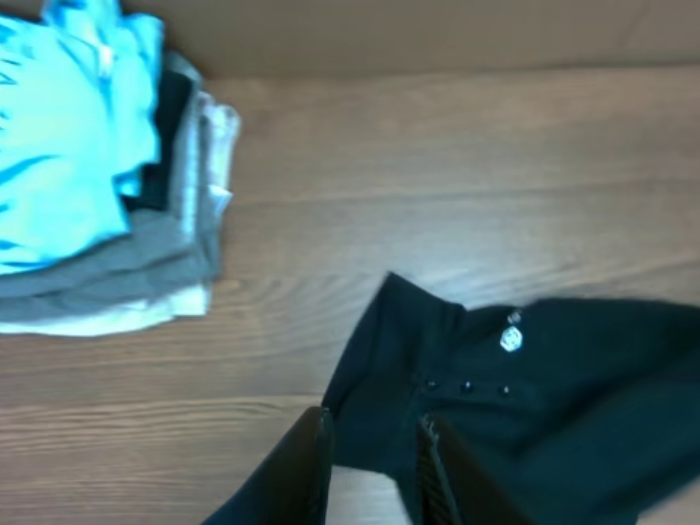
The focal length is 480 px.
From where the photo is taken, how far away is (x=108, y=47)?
1.326 feet

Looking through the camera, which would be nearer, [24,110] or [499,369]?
[24,110]

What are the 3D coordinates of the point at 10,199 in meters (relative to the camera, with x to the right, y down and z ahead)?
(-0.268, -0.050, 0.387)

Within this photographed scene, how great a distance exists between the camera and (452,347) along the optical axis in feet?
1.564

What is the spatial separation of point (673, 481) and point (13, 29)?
72.5cm

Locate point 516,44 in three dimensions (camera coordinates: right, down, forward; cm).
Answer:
(19.5, -25.4, 54.0)

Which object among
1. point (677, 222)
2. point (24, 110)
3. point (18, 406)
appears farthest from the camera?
point (677, 222)

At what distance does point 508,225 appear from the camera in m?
0.534

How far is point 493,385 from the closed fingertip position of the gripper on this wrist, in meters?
0.405

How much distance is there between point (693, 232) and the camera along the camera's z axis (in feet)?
1.733

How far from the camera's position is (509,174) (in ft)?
1.807

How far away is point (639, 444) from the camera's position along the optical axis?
0.447 m

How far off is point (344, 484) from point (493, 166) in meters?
0.387

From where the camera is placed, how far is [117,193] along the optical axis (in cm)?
41.2

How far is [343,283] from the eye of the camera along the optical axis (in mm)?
520

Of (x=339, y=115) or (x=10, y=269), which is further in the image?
(x=339, y=115)

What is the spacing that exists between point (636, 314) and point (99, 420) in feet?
1.884

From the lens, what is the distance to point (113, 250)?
437mm

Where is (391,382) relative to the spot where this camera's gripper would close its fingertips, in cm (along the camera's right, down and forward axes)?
(3.8, 8.6, 37.8)

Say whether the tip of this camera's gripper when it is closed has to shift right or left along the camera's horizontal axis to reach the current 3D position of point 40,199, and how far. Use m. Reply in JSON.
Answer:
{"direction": "left", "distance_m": 0.252}

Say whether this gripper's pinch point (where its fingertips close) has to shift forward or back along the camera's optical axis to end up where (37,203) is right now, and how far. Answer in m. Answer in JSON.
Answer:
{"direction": "forward", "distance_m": 0.296}

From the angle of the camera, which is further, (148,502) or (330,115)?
(330,115)

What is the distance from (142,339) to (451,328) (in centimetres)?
32.4

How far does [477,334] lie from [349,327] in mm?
135

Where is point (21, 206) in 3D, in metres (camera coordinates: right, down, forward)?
(-0.262, -0.045, 0.390)

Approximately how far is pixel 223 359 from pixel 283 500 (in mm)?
463

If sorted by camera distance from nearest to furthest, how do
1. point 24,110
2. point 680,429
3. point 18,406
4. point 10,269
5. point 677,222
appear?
point 24,110 → point 10,269 → point 680,429 → point 18,406 → point 677,222
